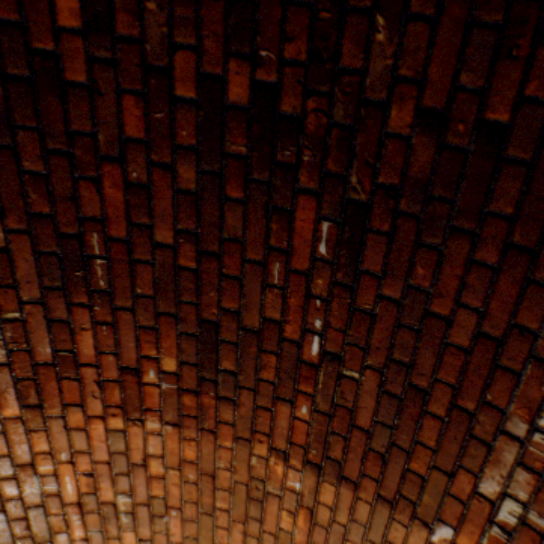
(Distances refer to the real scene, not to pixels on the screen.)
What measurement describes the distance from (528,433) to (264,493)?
1.42m

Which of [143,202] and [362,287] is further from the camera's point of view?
[143,202]

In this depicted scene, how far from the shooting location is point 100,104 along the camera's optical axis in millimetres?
1835

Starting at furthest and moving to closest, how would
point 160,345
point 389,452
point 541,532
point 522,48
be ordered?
point 160,345, point 389,452, point 541,532, point 522,48

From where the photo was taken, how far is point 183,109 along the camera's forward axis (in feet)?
5.90

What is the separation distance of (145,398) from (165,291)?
1.98ft

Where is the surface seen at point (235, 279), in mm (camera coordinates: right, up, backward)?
(-138, -44, -1996)

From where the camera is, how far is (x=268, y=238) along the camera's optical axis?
1.89 metres

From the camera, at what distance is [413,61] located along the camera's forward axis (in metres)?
1.48

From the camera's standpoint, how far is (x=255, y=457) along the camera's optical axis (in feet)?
7.65

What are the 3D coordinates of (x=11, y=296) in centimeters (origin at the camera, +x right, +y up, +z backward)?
(-107, -12, -212)

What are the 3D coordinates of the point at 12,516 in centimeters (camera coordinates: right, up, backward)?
(-140, -134, -261)

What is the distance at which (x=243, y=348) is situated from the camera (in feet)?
6.93

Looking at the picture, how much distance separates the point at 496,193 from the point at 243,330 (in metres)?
1.14

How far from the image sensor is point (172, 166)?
6.18 ft

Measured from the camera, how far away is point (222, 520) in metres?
2.59

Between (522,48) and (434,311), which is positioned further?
(434,311)

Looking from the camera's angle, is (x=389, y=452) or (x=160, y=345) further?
(x=160, y=345)

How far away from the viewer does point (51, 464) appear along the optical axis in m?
2.51

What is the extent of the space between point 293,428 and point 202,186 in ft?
3.73

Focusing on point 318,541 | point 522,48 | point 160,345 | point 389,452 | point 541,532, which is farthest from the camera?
point 318,541

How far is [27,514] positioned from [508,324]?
105 inches

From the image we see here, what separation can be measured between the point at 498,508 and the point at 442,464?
0.25 metres
